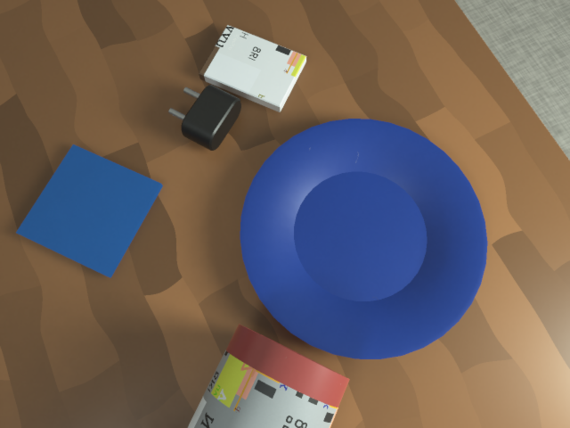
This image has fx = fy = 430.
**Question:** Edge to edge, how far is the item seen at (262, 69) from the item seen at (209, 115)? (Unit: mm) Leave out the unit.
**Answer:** 8

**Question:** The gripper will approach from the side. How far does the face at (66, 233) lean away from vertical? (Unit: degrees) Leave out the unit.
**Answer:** 90

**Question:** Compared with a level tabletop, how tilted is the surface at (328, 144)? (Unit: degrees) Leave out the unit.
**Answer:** 16

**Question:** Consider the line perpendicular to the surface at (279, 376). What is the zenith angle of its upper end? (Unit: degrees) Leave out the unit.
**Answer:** 4

